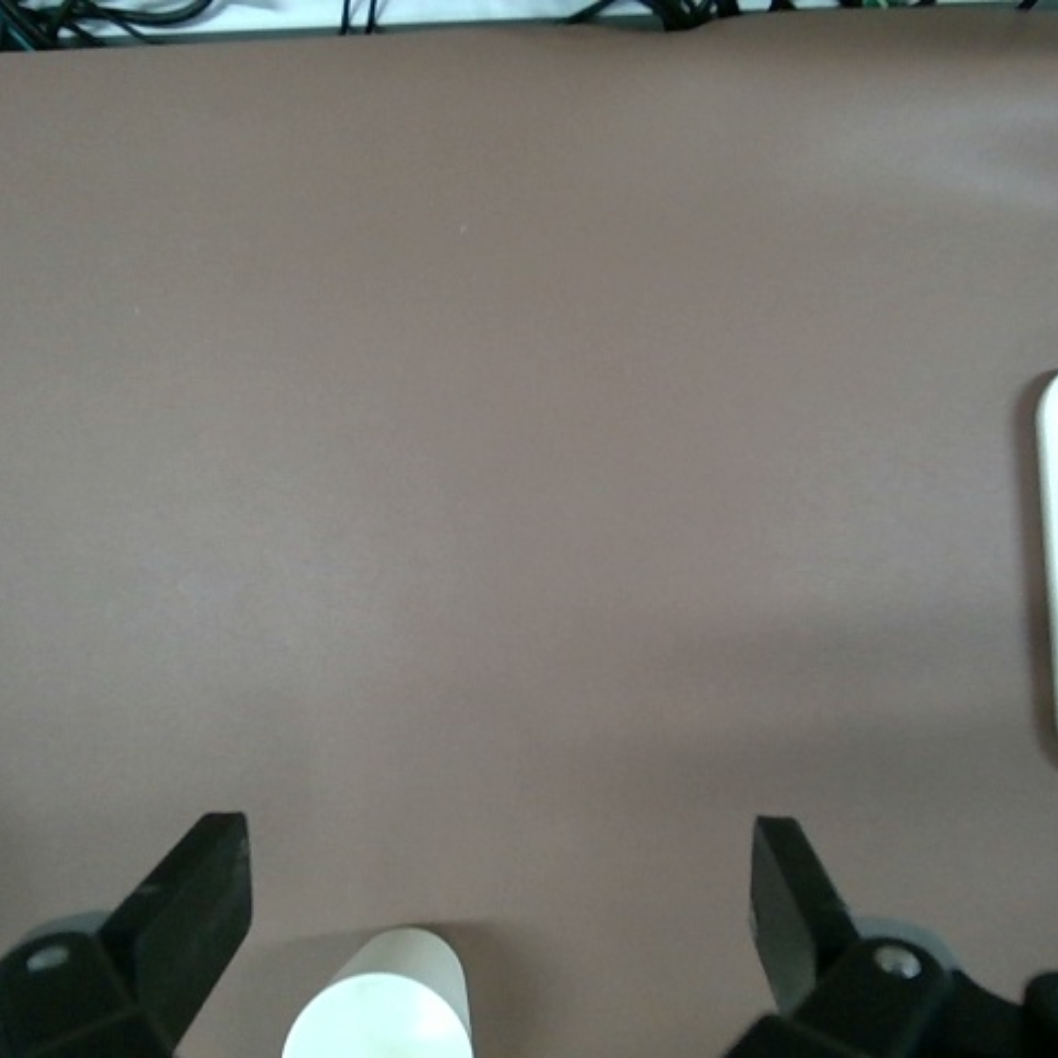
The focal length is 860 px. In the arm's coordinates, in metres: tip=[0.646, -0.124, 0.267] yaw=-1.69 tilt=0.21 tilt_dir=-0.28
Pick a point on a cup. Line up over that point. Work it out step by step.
Cup: at (397, 1001)
Where the gripper would land: (517, 727)
Gap right in the image ≈ -0.049 m
Gap up in the image ≈ -0.098 m
Image right, in the arm's axes = (cos(yaw), sin(yaw)) = (cos(-1.69), sin(-1.69)) = (-0.119, -0.993)
Image up, in the arm's axes = (-sin(yaw), cos(yaw)) = (0.993, -0.119)
Move = gap right × image right + gap up × image up = -0.049 × (-0.119, -0.993) + (-0.098) × (0.993, -0.119) = (-0.091, 0.060) m
Goal = tip + move = (0.646, -0.124) + (-0.091, 0.060) = (0.555, -0.064) m
Length of the move = √((-0.091)² + 0.060²) = 0.109 m
Lined up to begin with (within 0.02 m)? 0.109 ≥ 0.02, so no
